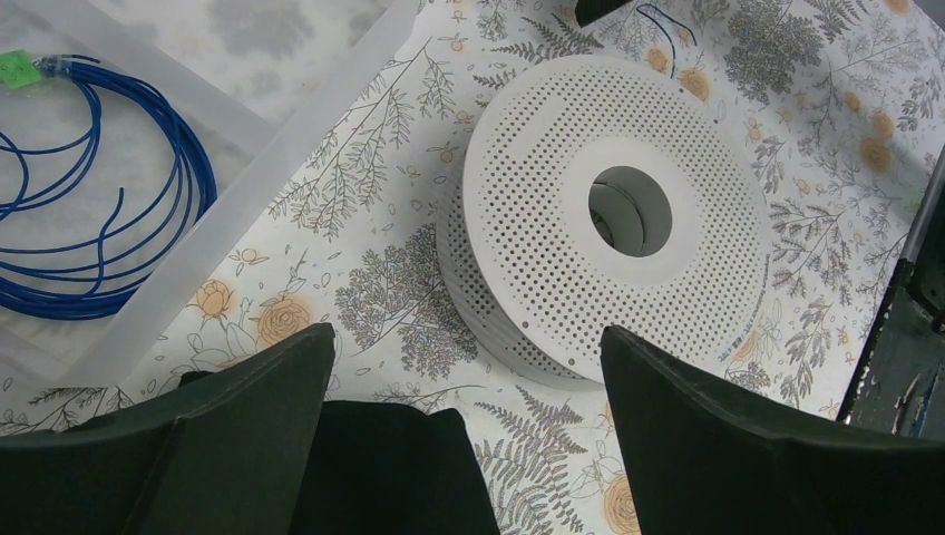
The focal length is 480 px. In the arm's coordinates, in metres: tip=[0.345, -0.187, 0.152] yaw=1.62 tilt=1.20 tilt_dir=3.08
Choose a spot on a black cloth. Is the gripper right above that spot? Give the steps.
Black cloth: at (390, 468)
Going straight down, the gripper lands at: (404, 375)
Error right in the image: about -0.010 m
Error up in the image: about -0.047 m
Image right, in the arm's axes = (cos(yaw), sin(yaw)) = (cos(1.62), sin(1.62)) = (-0.049, 0.999)
Image up, in the arm's axes = (-sin(yaw), cos(yaw)) = (-0.999, -0.049)
Move = error right * image right + error up * image up = -0.010 * (-0.049, 0.999) + (-0.047) * (-0.999, -0.049) = (0.047, -0.008) m
New position = tip + move = (0.345, -0.187) + (0.047, -0.008) = (0.392, -0.195) m
Distance to move = sqrt(0.047^2 + (-0.008)^2) = 0.048 m
Lined up (within 0.02 m)? 0.048 >= 0.02, so no
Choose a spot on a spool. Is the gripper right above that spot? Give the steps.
Spool: at (524, 222)
Going straight down, the gripper lands at: (404, 375)
Error right in the image: about 0.050 m
Error up in the image: about 0.074 m
Image right, in the arm's axes = (cos(yaw), sin(yaw)) = (cos(1.62), sin(1.62)) = (-0.049, 0.999)
Image up, in the arm's axes = (-sin(yaw), cos(yaw)) = (-0.999, -0.049)
Move = error right * image right + error up * image up = 0.050 * (-0.049, 0.999) + 0.074 * (-0.999, -0.049) = (-0.076, 0.046) m
New position = tip + move = (0.345, -0.187) + (-0.076, 0.046) = (0.269, -0.141) m
Distance to move = sqrt((-0.076)^2 + 0.046^2) = 0.089 m
Lined up (within 0.02 m)? 0.089 >= 0.02, so no
